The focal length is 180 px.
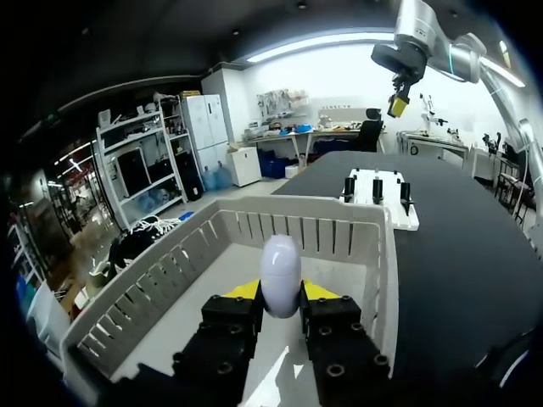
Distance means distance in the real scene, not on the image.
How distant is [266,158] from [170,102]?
220.1 cm

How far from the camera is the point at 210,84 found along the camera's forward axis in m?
2.999

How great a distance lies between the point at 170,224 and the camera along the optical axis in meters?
0.506

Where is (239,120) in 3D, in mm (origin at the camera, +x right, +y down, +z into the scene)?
(-957, -2005, 3429)

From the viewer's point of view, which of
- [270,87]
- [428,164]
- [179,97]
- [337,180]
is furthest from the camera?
[270,87]

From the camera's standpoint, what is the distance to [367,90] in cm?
233.0

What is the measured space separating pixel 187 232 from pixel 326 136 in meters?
3.085

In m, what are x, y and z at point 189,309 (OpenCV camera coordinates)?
(-0.116, 0.119, 0.175)

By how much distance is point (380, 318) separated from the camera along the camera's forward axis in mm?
80

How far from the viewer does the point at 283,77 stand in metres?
2.882

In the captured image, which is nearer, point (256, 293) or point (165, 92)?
point (256, 293)

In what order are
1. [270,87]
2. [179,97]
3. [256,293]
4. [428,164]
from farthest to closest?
[270,87] > [179,97] > [428,164] > [256,293]

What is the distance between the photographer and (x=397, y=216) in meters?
0.268

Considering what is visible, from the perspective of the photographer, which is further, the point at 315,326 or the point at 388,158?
the point at 388,158

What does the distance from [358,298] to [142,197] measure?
317.5cm

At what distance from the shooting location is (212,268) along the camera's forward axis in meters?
0.240

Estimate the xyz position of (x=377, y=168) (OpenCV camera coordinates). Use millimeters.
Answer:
(323, -155, 541)

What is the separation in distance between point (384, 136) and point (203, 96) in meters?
3.443

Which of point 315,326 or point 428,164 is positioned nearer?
point 315,326

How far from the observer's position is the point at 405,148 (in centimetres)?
197.0

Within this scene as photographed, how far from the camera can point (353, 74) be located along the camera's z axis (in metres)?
2.290

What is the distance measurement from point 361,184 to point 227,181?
3.039m

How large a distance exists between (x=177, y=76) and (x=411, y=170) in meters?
4.238
